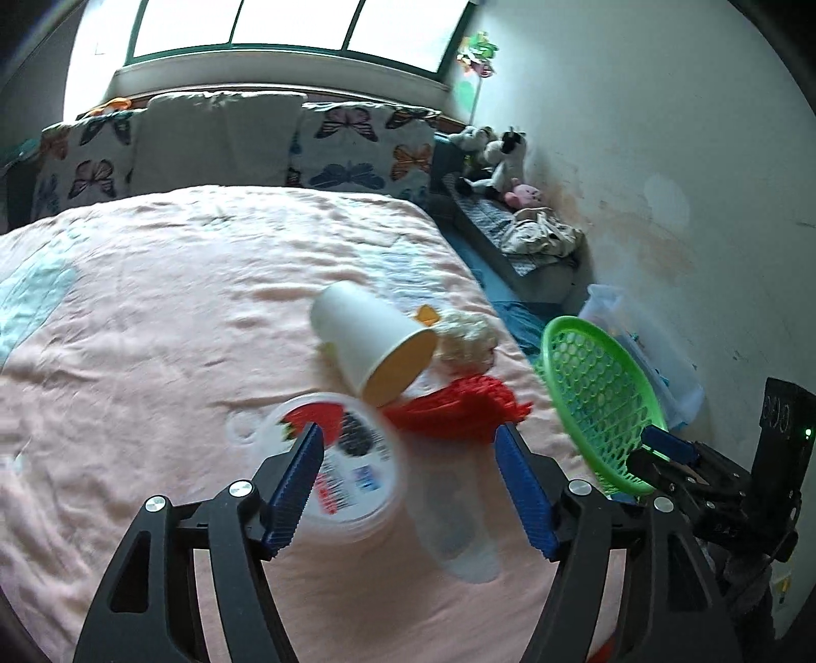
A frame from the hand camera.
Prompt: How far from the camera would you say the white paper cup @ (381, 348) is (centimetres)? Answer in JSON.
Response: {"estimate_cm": 19.7}

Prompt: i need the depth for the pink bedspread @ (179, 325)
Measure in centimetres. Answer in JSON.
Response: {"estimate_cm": 22.0}

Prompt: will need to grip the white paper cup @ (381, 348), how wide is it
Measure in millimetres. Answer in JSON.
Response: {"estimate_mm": 62}

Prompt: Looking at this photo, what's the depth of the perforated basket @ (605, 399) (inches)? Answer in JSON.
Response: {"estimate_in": 18.0}

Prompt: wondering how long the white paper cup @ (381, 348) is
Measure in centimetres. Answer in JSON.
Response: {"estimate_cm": 9.5}

